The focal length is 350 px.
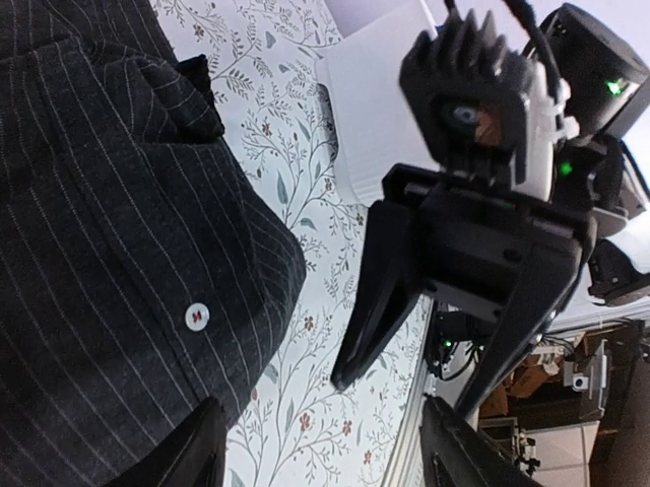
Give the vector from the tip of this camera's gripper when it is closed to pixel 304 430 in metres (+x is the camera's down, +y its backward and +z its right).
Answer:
(0.110, -0.169, -0.015)

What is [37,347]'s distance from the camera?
0.084 metres

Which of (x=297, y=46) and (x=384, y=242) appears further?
(x=297, y=46)

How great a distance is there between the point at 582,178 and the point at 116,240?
0.815 ft

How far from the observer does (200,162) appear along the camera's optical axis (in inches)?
5.63

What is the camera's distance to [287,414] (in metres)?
0.252

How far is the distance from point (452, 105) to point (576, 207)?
0.516 feet

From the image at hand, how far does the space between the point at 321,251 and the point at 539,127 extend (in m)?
0.274

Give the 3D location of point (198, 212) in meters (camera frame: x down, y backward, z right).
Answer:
(-0.011, -0.137, -0.051)

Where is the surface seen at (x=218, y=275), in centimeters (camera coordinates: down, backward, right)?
(1.5, -14.1, -4.3)

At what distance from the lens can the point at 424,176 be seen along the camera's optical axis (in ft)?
0.503

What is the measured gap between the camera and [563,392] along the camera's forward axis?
11.330ft

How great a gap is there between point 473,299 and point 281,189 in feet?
0.676

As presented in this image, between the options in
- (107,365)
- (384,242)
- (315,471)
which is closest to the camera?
(107,365)

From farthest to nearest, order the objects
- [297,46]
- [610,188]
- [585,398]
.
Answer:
[585,398], [297,46], [610,188]

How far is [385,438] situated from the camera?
14.95 inches

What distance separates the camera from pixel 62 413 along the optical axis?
0.090 meters

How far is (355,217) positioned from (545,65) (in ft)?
1.204

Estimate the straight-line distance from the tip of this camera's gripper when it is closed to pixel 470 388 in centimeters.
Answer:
5.1

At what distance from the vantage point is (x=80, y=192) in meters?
0.107

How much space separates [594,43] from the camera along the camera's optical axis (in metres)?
0.104

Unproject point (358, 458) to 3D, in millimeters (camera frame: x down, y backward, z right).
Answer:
(235, -320, 38)

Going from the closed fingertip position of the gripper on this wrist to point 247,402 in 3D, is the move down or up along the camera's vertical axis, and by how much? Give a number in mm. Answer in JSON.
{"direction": "down", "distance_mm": 36}

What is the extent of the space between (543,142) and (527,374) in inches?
185.97

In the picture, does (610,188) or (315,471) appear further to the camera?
(315,471)

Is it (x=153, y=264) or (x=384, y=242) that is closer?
(x=153, y=264)

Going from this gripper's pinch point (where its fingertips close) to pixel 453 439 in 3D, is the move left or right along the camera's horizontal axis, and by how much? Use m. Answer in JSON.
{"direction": "right", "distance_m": 0.030}
